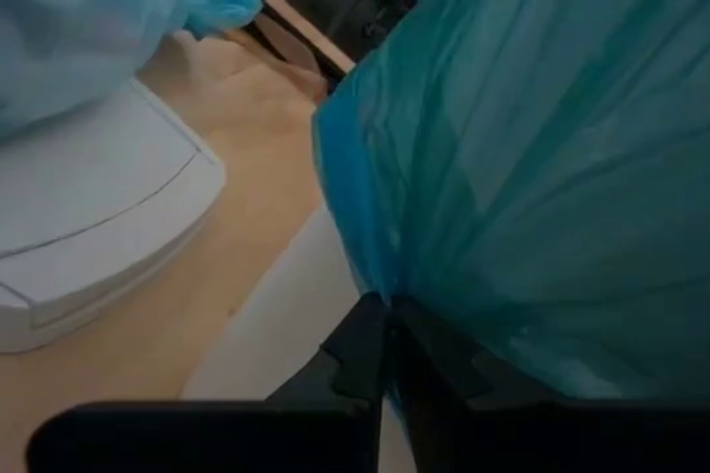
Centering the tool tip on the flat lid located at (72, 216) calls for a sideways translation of six inches to the left.
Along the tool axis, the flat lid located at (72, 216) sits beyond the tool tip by four inches.
